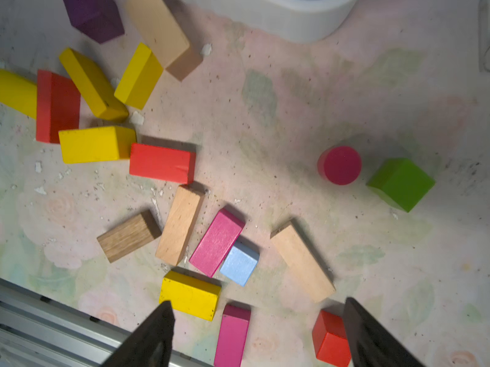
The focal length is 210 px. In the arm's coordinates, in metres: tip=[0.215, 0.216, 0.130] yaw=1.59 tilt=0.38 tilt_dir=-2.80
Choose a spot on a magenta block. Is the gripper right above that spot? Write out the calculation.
Magenta block: pixel (223, 233)
Going straight down, the gripper lands at: (269, 232)
Offset right in the picture ~ -0.044 m
Offset up in the picture ~ 0.001 m
Picture right, in the arm's axes = (cos(yaw), sin(yaw)) = (cos(1.59), sin(1.59)) = (-0.019, 1.000)
Picture up, in the arm's axes = (-sin(yaw), cos(yaw)) = (-1.000, -0.019)
Move = offset right * picture right + offset up * picture up = -0.044 * (-0.019, 1.000) + 0.001 * (-1.000, -0.019) = (0.000, -0.044) m
New position = tip + move = (0.215, 0.216) + (0.000, -0.044) = (0.215, 0.172) m
Length of the move = sqrt(0.000**2 + (-0.044)**2) = 0.044 m
Lined up (within 0.02 m)? 0.044 >= 0.02, so no
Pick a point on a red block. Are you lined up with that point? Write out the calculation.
Red block: pixel (58, 96)
Going straight down, the gripper lands at: (269, 232)
Offset right in the picture ~ -0.196 m
Offset up in the picture ~ 0.120 m
Picture right, in the arm's axes = (cos(yaw), sin(yaw)) = (cos(1.59), sin(1.59)) = (-0.019, 1.000)
Picture up, in the arm's axes = (-sin(yaw), cos(yaw)) = (-1.000, -0.019)
Move = offset right * picture right + offset up * picture up = -0.196 * (-0.019, 1.000) + 0.120 * (-1.000, -0.019) = (-0.116, -0.198) m
New position = tip + move = (0.215, 0.216) + (-0.116, -0.198) = (0.099, 0.018) m
Length of the move = sqrt((-0.116)**2 + (-0.198)**2) = 0.229 m
Lined up (within 0.02 m)? 0.229 >= 0.02, so no
